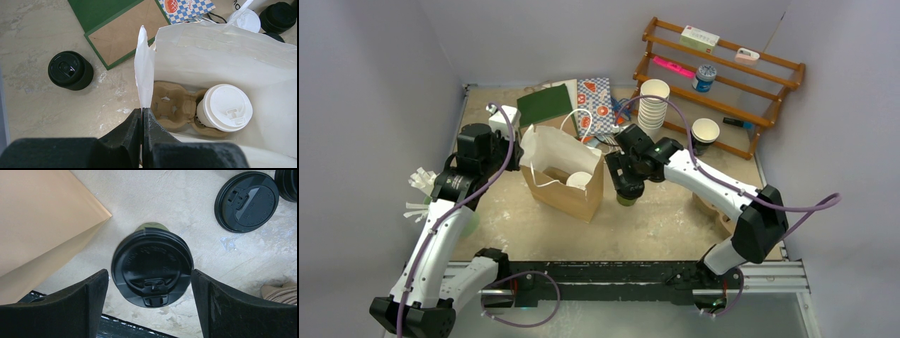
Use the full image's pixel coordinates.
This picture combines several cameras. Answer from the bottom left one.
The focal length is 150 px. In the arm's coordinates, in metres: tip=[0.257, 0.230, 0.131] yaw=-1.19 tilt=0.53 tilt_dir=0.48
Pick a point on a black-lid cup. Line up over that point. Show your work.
Black-lid cup: at (152, 261)
Spot straight below the gripper: (149, 271)
Offset right in the picture ≈ 0.003 m
Offset up in the picture ≈ 0.014 m
Picture right, in the arm's axes = (cos(yaw), sin(yaw)) = (cos(-1.19), sin(-1.19)) = (0.372, -0.928)
Picture up, in the arm's axes = (-sin(yaw), cos(yaw)) = (0.928, 0.372)
Move = offset right × picture right + offset up × picture up = 0.003 × (0.372, -0.928) + 0.014 × (0.928, 0.372) = (0.014, 0.002) m
New position = tip + move = (0.257, 0.230) + (0.014, 0.002) = (0.271, 0.232) m
Length of the move = √(0.014² + 0.002²) = 0.014 m
Lined up before the move (within 0.02 m)? 0.014 < 0.02, so yes
